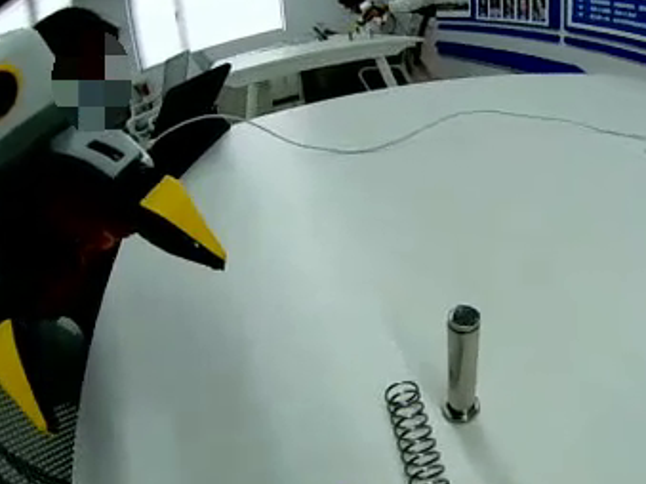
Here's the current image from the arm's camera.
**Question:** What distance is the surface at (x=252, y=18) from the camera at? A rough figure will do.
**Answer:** 4.01 m

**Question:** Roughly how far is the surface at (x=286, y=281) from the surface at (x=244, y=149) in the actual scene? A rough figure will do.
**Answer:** 0.34 m

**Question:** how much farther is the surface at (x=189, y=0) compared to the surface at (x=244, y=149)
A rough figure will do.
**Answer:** 3.18 m

